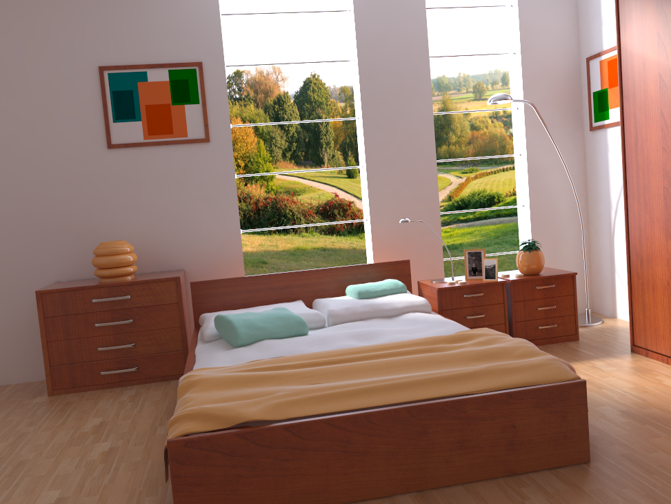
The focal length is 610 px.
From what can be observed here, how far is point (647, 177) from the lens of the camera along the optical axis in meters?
3.21

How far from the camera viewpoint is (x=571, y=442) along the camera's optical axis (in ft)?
7.04

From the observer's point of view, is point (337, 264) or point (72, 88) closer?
point (72, 88)

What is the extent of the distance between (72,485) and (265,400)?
0.87 meters

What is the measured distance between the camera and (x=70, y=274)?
12.8 ft

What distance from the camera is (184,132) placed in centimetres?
397

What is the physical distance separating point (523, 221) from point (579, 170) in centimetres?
54

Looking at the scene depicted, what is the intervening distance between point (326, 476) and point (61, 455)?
132 centimetres

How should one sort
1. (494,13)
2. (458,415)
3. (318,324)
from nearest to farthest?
(458,415)
(318,324)
(494,13)

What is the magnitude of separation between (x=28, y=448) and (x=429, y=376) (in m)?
1.85

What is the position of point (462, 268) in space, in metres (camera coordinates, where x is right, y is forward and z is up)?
(1.32, 6.37, -0.17)

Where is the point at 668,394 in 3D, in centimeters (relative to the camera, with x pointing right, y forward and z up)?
(150, 277, -64)

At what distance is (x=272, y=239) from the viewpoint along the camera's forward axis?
6.21 meters

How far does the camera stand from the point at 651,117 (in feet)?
10.3

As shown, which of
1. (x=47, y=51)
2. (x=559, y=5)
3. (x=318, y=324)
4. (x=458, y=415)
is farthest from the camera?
(x=559, y=5)

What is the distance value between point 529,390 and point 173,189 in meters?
2.70

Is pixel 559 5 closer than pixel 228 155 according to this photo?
No

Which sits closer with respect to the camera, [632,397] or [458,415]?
[458,415]

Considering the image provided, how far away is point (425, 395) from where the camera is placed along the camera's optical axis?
2092 mm

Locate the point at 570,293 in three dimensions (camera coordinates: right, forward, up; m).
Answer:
(1.45, 3.79, -0.26)

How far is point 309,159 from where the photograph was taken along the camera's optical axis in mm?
6228

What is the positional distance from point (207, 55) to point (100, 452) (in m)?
2.53

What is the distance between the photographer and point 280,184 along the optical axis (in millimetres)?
6191
